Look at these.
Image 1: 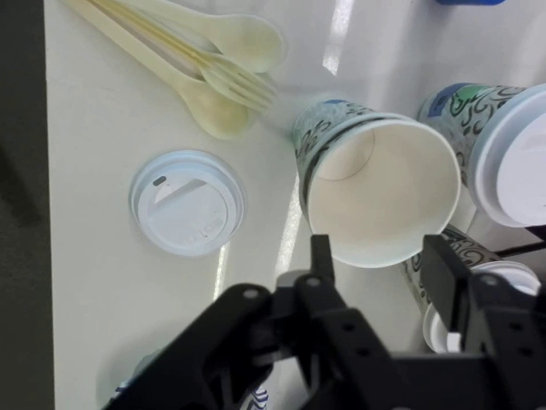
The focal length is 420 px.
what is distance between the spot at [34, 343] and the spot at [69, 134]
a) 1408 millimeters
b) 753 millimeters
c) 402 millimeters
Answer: a)
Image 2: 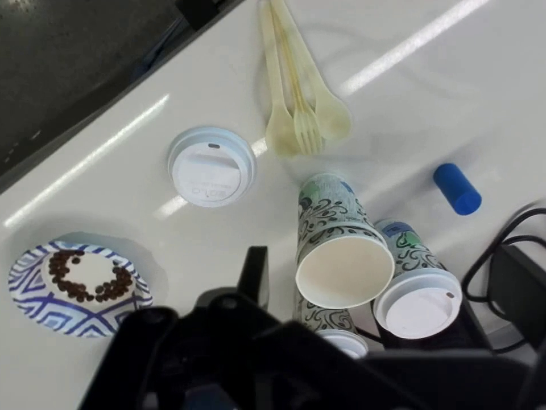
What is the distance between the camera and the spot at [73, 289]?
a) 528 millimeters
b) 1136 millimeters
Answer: a)
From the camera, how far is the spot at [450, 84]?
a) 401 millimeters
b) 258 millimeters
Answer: a)
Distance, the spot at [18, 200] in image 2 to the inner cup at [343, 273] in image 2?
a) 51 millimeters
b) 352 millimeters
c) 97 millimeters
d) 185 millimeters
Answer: b)
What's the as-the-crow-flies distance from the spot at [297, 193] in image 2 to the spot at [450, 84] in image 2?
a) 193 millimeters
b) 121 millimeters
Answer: a)
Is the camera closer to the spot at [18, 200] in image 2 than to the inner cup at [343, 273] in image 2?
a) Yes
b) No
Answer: b)
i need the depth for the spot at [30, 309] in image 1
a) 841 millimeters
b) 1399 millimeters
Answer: b)
